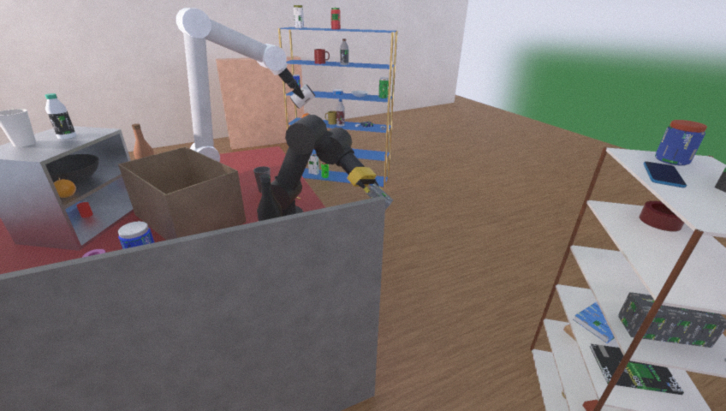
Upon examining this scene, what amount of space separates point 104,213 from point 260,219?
772mm

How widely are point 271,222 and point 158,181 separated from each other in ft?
2.789

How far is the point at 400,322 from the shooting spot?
1775 millimetres

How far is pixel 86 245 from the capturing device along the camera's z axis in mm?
1240

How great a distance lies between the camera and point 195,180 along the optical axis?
1.551m

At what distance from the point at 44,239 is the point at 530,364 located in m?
1.961

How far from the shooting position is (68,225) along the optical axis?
1.168 metres

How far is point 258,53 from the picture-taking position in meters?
1.581

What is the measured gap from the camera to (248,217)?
1.426 meters

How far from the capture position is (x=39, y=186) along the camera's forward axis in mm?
1103

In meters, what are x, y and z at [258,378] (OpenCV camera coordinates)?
(-0.326, 0.539, 1.104)

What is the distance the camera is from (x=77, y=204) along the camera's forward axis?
4.615ft

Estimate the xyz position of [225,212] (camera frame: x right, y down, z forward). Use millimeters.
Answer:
(-507, 27, 1309)

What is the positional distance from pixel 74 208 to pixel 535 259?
2396mm

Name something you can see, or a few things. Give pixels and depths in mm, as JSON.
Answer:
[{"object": "bowl", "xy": [73, 165], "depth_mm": 1361}, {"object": "can", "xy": [306, 98], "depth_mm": 1794}, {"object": "cup", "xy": [17, 127], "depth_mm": 1139}, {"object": "bottle", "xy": [59, 117], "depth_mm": 1213}]

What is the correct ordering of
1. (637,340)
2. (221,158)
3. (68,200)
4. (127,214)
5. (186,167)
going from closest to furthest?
1. (637,340)
2. (68,200)
3. (127,214)
4. (186,167)
5. (221,158)

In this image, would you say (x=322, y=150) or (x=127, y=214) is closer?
(x=322, y=150)

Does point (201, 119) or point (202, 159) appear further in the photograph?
point (201, 119)
